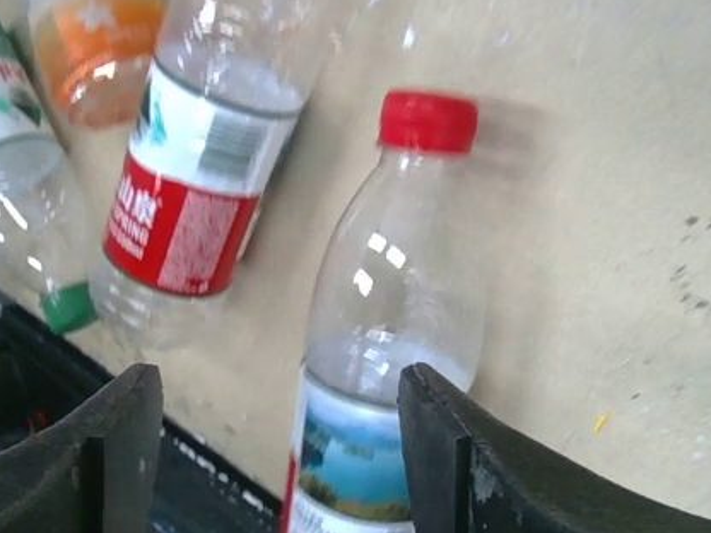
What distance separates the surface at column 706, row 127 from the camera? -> 0.236 m
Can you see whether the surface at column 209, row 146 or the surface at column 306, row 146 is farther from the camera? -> the surface at column 306, row 146
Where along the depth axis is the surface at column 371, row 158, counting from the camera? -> 0.307 m
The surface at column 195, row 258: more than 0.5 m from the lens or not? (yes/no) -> no
